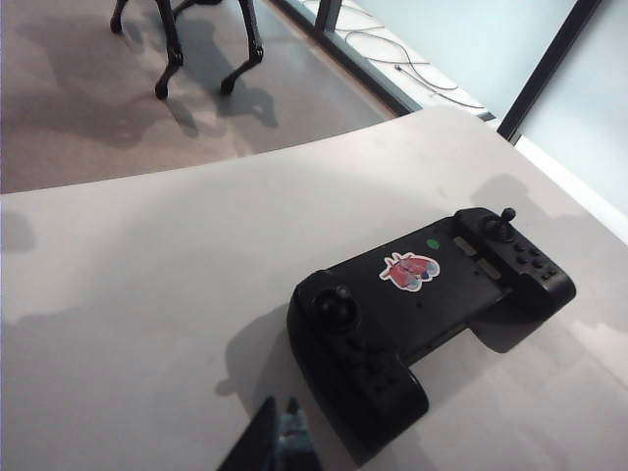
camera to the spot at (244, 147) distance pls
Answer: Relative to the camera, the spot at (244, 147) sits at a depth of 1601 millimeters.
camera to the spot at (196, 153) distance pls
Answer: Relative to the camera, the spot at (196, 153) sits at a depth of 1521 millimeters.
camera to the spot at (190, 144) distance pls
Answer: Relative to the camera, the spot at (190, 144) sits at a depth of 1546 millimeters.
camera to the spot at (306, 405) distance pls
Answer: Relative to the camera, the spot at (306, 405) sits at a depth of 284 millimeters.
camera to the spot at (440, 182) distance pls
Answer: Relative to the camera, the spot at (440, 182) sits at a depth of 486 millimeters.
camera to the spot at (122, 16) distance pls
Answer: Relative to the camera, the spot at (122, 16) sits at a depth of 2021 millimeters.
